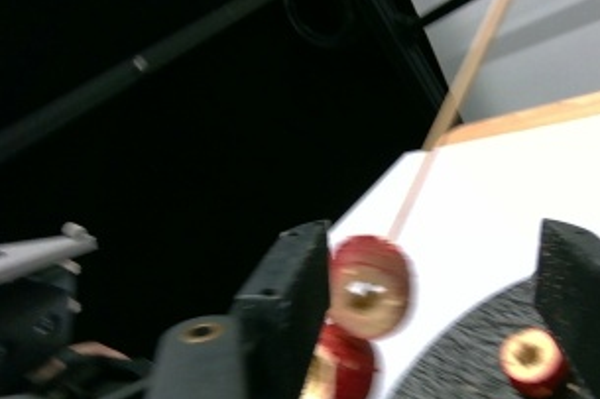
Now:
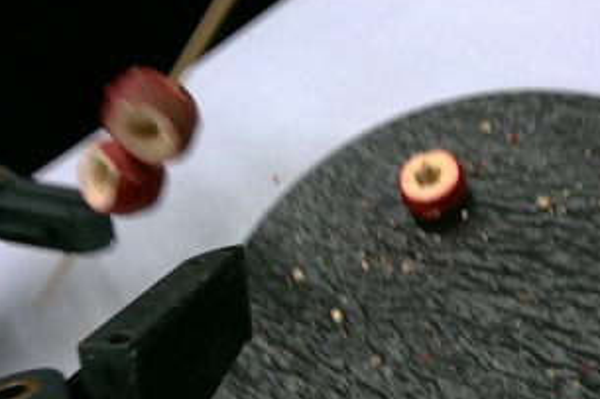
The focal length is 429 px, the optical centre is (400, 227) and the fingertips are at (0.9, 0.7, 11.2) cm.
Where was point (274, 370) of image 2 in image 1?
out of view
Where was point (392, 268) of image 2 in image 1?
out of view
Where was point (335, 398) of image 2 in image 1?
out of view
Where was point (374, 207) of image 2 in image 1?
[481, 391]
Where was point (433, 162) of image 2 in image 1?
[530, 341]
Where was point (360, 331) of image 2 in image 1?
out of view
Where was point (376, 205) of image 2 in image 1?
[483, 389]
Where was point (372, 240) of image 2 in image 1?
out of view
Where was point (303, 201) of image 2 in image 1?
[413, 394]
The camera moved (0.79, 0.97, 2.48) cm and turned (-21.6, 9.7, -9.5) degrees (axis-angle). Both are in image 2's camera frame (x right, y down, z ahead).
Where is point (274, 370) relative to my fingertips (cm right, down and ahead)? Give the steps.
Same point in image 1: out of view, so can't triangulate
Estimated depth ≈ 16.3 cm
Right of the camera = (x − centre x) × depth ÷ focal length = (274 − 400) × 16.3 ÷ 429 = -4.8 cm
Down from the camera = (y − centre y) × depth ÷ focal length = (370 − 227) × 16.3 ÷ 429 = 5.4 cm
Offset = (right, down, depth) − fingertips = (-4.8, 5.4, 16.3) − (0.9, 0.7, 11.2) = (-5.7, 4.7, 5.1) cm
Between the fingers? no
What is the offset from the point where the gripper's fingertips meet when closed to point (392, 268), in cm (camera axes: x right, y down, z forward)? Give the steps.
Same point in image 1: out of view, so can't triangulate
Estimated depth ≈ 18.1 cm
Right of the camera = (x − centre x) × depth ÷ focal length = (392 − 400) × 18.1 ÷ 429 = -0.3 cm
Down from the camera = (y − centre y) × depth ÷ focal length = (268 − 227) × 18.1 ÷ 429 = 1.7 cm
Offset = (right, down, depth) − fingertips = (-0.3, 1.7, 18.1) − (0.9, 0.7, 11.2) = (-1.2, 1.0, 6.9) cm
Between the fingers? no
